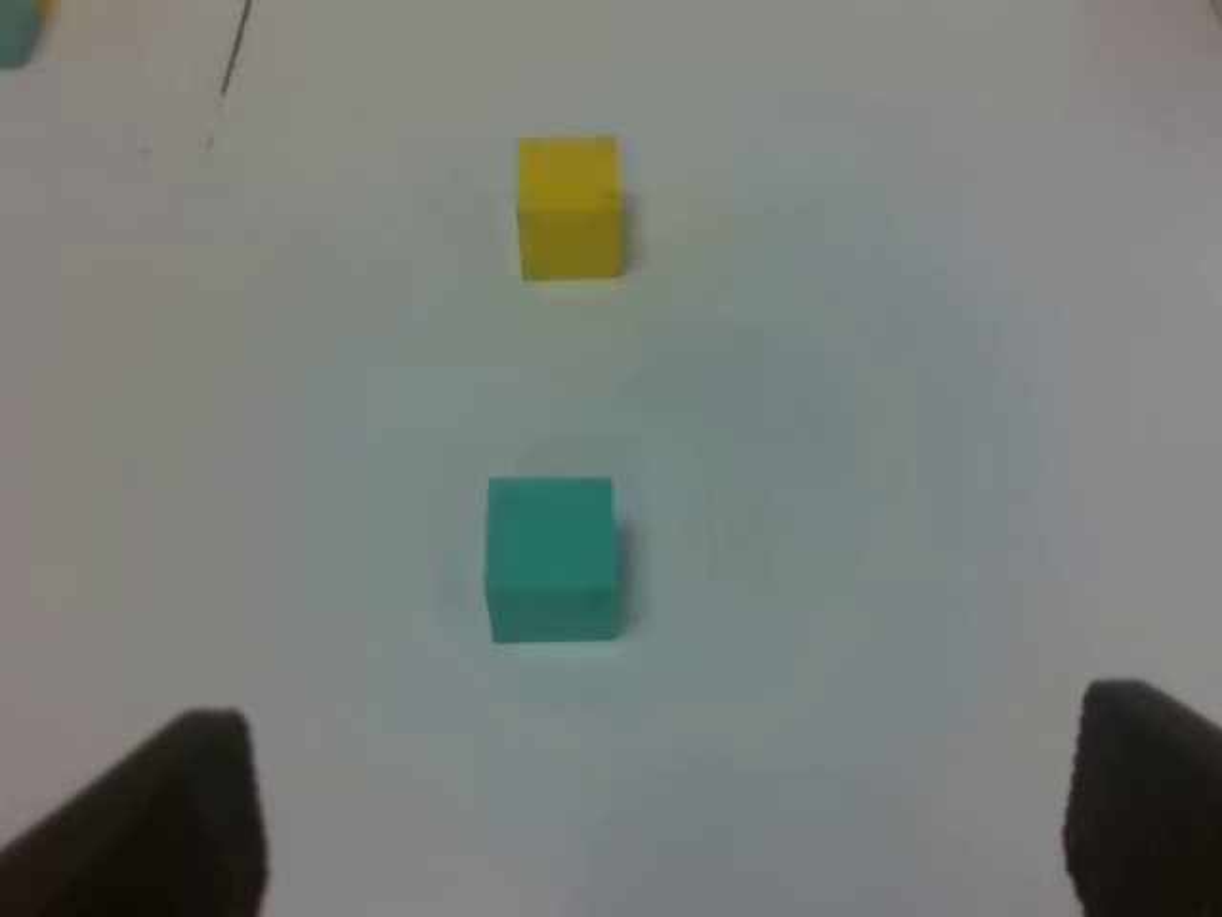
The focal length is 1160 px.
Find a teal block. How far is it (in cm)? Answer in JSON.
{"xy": [552, 556], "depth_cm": 35.8}
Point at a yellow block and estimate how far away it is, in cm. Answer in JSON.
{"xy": [568, 205], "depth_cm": 44.5}
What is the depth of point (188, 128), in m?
0.522
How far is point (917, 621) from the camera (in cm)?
38.5
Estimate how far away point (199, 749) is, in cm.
10.5
